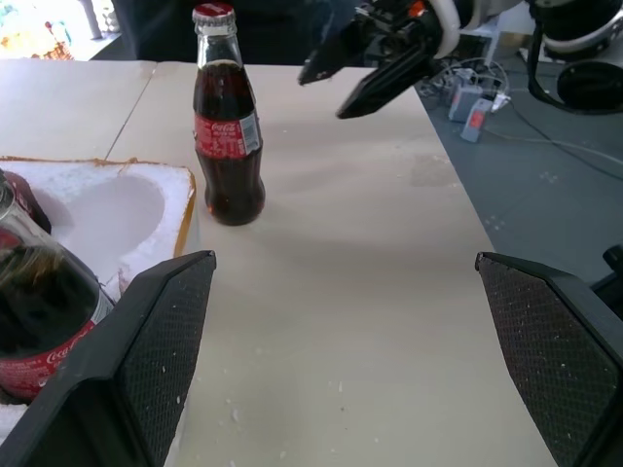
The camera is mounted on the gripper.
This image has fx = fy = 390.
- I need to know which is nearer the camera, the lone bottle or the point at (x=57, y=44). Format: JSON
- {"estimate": "lone bottle"}
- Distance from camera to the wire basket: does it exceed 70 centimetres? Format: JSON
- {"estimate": null}
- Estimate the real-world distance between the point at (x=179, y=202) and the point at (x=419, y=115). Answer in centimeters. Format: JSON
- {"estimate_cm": 40.3}
